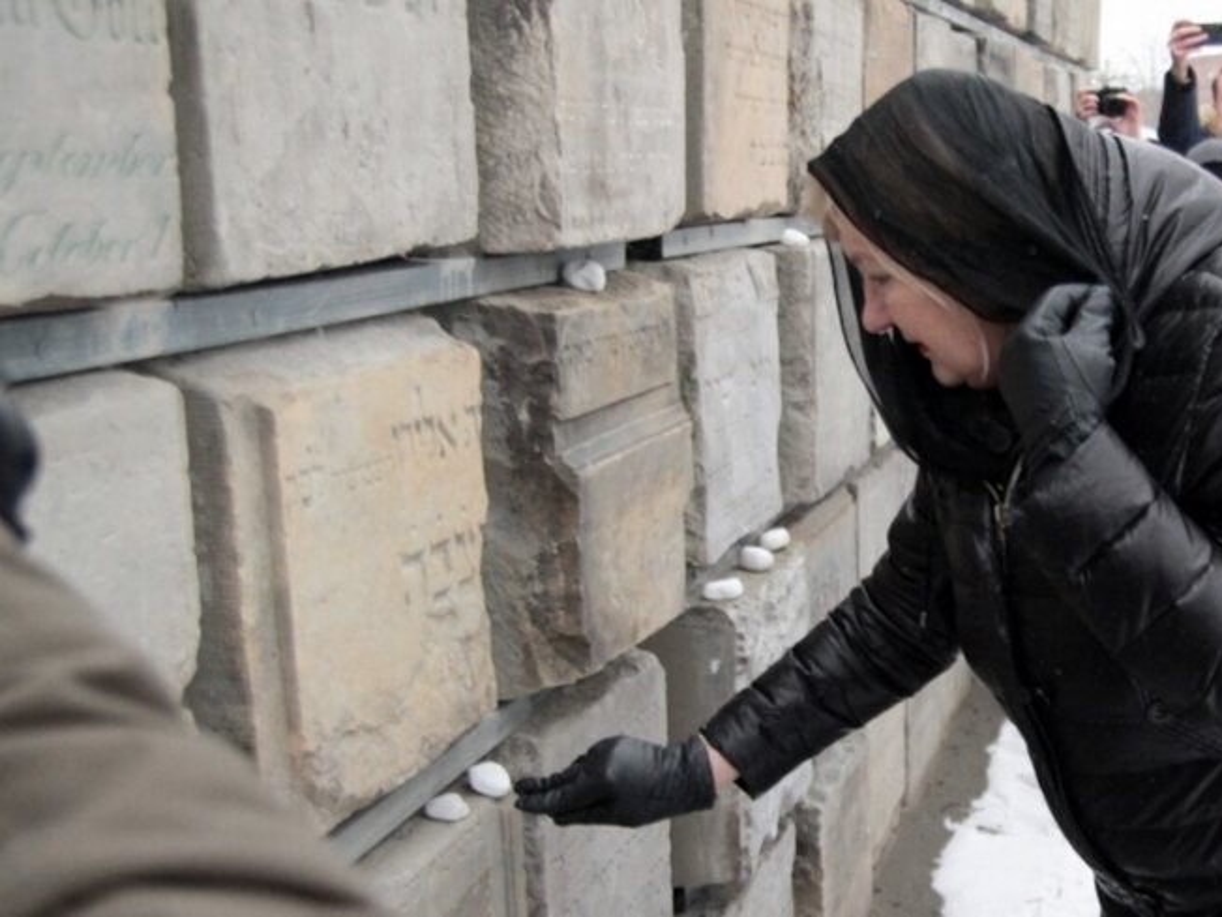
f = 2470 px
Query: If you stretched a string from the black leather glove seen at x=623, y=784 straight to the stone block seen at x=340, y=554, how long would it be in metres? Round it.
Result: Around 0.5 metres, point to point.
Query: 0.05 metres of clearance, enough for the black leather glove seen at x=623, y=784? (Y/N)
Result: N
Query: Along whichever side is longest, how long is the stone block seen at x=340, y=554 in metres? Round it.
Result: Maybe 0.4 metres.
